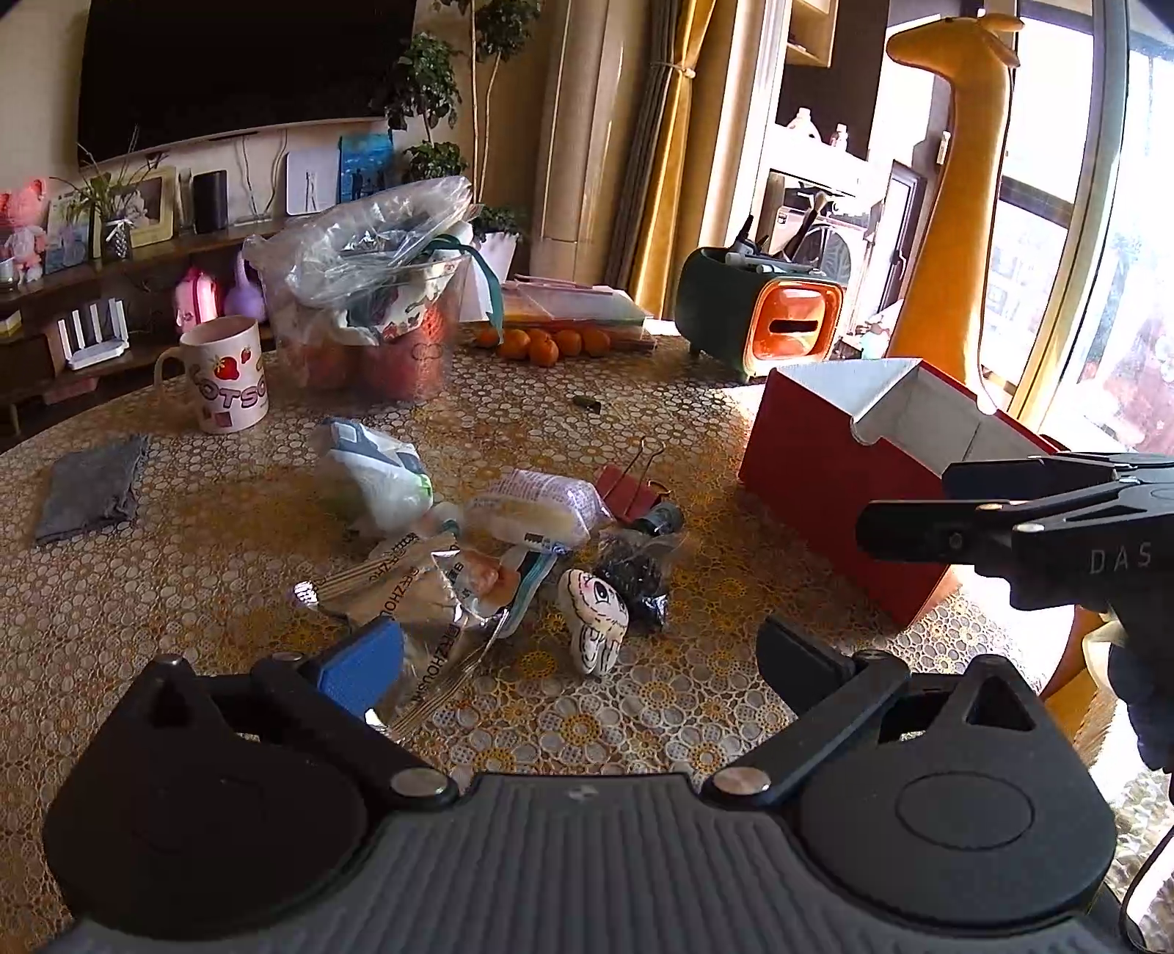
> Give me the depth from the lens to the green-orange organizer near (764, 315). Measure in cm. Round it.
Maybe 61 centimetres.
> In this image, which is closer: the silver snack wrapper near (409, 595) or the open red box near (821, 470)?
The closer one is the silver snack wrapper.
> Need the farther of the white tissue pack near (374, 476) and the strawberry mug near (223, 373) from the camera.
The farther one is the strawberry mug.
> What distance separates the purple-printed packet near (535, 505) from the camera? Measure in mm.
Approximately 328 millimetres.
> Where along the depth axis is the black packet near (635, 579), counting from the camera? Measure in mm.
Looks like 320 millimetres.
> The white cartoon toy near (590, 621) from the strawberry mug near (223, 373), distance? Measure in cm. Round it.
The distance is about 39 centimetres.
